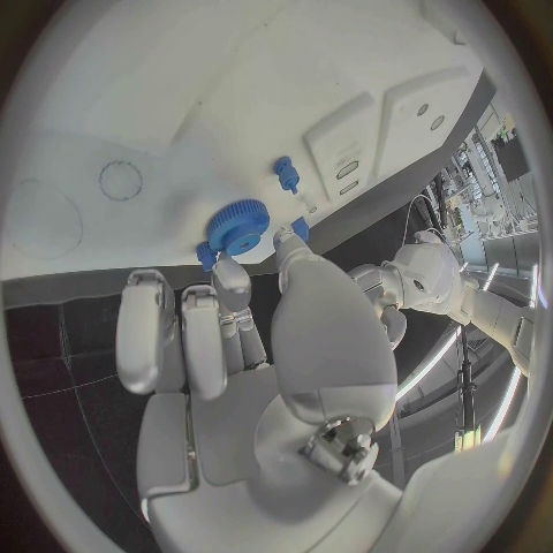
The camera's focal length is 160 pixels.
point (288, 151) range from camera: 0.095 metres.
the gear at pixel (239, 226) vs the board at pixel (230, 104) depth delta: 0.074 metres.
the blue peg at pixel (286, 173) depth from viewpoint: 0.099 metres.
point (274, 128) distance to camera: 0.075 metres.
